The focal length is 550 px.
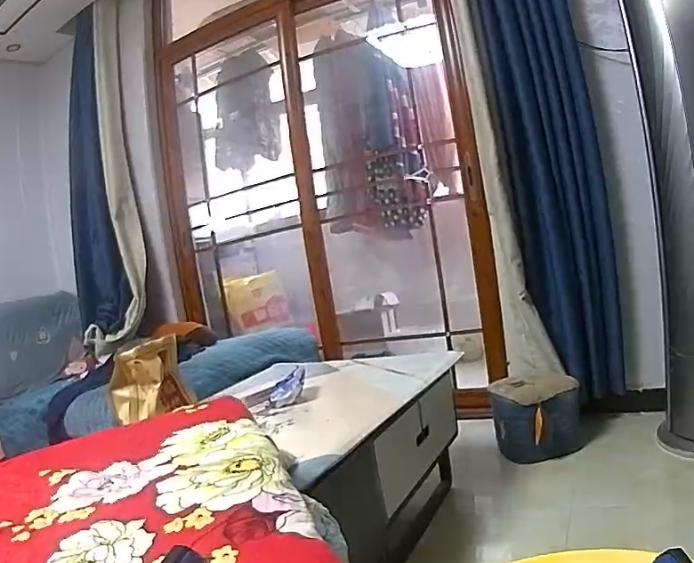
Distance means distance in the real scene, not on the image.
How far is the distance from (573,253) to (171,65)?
244.4 centimetres

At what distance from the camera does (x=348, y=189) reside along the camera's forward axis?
263.6cm

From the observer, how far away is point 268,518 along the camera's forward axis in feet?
1.286

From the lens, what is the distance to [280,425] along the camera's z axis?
3.861ft

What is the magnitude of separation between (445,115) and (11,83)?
2927mm

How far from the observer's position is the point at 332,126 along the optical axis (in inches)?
103.83

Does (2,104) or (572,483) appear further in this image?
(2,104)

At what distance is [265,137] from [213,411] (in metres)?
2.202

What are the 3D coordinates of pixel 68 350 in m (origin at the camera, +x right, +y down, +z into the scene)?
(-1.631, 0.316, 2.873)

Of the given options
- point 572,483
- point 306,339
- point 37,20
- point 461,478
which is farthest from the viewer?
point 37,20

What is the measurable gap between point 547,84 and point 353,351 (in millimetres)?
1545

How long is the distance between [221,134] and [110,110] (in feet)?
2.228

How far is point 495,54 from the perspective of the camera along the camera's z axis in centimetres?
189.4

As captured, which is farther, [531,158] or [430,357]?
[531,158]

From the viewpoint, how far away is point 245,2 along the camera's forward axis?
2730 millimetres

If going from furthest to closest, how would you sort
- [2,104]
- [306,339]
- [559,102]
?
[2,104], [306,339], [559,102]

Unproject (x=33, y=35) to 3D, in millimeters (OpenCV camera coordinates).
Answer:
(-2050, -1704, 2866)

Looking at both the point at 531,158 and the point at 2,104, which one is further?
the point at 2,104

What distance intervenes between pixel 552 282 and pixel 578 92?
0.730 metres

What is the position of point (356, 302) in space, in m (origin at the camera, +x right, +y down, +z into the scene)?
(0.045, 0.103, 2.660)

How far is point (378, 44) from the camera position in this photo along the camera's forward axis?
248.1cm

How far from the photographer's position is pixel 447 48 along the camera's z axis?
2.276 meters

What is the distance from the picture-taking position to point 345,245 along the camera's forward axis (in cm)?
265.2
